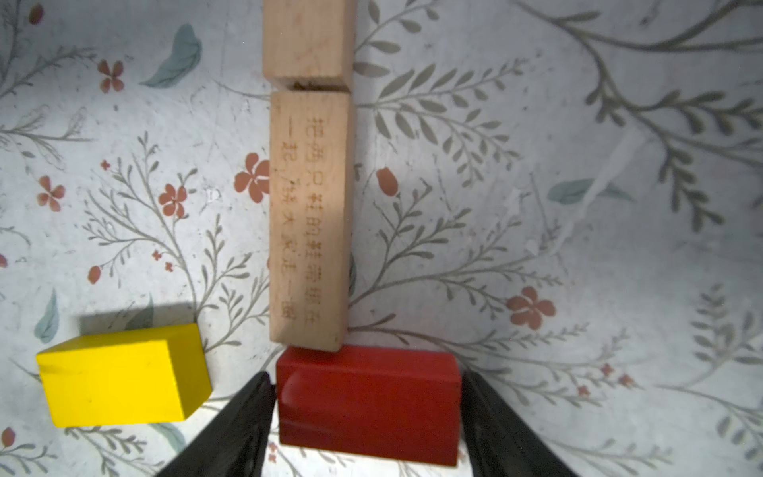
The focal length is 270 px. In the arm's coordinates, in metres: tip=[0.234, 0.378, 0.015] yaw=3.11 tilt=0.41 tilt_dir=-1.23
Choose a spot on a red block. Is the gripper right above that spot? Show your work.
Red block: pixel (372, 401)
Where the gripper would land: (371, 386)
Offset right in the image ≈ 0.002 m
Offset up in the image ≈ 0.003 m
Image right, in the arm's axes = (cos(yaw), sin(yaw)) = (cos(3.11), sin(3.11)) = (-1.000, 0.032)
Image up, in the arm's axes = (-sin(yaw), cos(yaw)) = (-0.032, -1.000)
Move = offset right × image right + offset up × image up = 0.002 × (-1.000, 0.032) + 0.003 × (-0.032, -1.000) = (-0.002, -0.003) m
Goal = tip + move = (0.234, 0.378) + (-0.002, -0.003) = (0.232, 0.375) m
Length of the move = √((-0.002)² + (-0.003)²) = 0.004 m
Lined up (within 0.02 m)? 0.004 < 0.02, so yes
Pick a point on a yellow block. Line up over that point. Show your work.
Yellow block: pixel (125, 376)
Where the gripper would land: (371, 386)
Offset right in the image ≈ -0.090 m
Offset up in the image ≈ 0.001 m
Image right, in the arm's axes = (cos(yaw), sin(yaw)) = (cos(3.11), sin(3.11)) = (-1.000, 0.032)
Image up, in the arm's axes = (-sin(yaw), cos(yaw)) = (-0.032, -1.000)
Move = offset right × image right + offset up × image up = -0.090 × (-1.000, 0.032) + 0.001 × (-0.032, -1.000) = (0.090, -0.004) m
Goal = tip + move = (0.234, 0.378) + (0.090, -0.004) = (0.324, 0.374) m
Length of the move = √(0.090² + (-0.004)²) = 0.090 m
Lined up to begin with (within 0.02 m)? 0.090 ≥ 0.02, so no
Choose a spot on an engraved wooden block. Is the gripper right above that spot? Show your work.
Engraved wooden block: pixel (311, 118)
Where the gripper would land: (371, 386)
Offset right in the image ≈ -0.018 m
Offset up in the image ≈ 0.084 m
Image right, in the arm's axes = (cos(yaw), sin(yaw)) = (cos(3.11), sin(3.11)) = (-1.000, 0.032)
Image up, in the arm's axes = (-sin(yaw), cos(yaw)) = (-0.032, -1.000)
Move = offset right × image right + offset up × image up = -0.018 × (-1.000, 0.032) + 0.084 × (-0.032, -1.000) = (0.015, -0.085) m
Goal = tip + move = (0.234, 0.378) + (0.015, -0.085) = (0.249, 0.293) m
Length of the move = √(0.015² + (-0.085)²) = 0.086 m
Lined up (within 0.02 m)? 0.086 ≥ 0.02, so no
